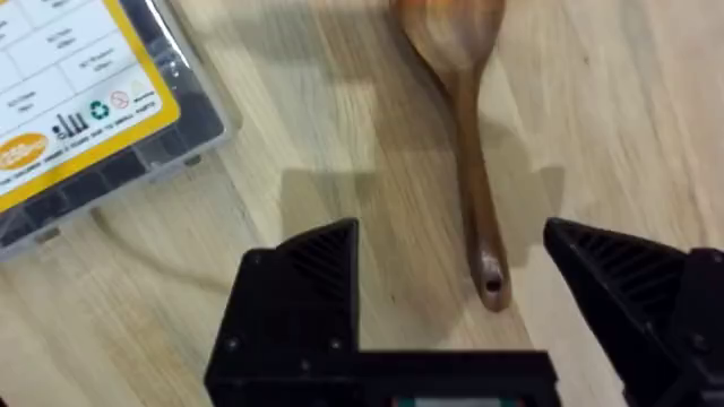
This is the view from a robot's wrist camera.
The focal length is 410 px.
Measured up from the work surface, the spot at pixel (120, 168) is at 39 mm.
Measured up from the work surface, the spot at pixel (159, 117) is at 40 mm.
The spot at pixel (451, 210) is 0 mm above the work surface.
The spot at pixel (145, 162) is 39 mm above the work surface.
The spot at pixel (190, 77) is 38 mm above the work surface.
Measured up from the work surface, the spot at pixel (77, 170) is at 40 mm.
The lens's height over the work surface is 263 mm.
